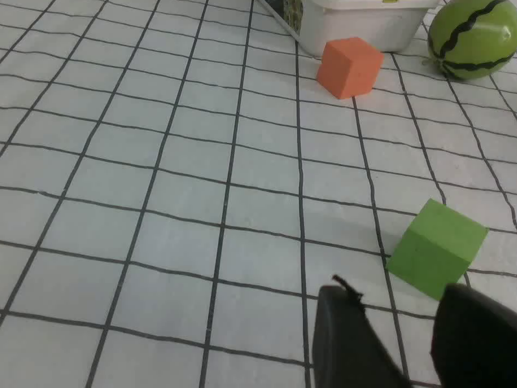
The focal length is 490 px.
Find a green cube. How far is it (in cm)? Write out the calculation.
Pixel: (437, 249)
Edges: (413, 286), (458, 213)
Apparent span = √((458 − 413)² + (286 − 213)²) = 86 px
Physical span ≈ 4.8 cm
Depth = focal length × physical span / apparent span = 490 × 4.8 / 86 = 27.3 cm
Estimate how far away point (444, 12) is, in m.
0.445
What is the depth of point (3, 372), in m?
0.216
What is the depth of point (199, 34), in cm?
47.3
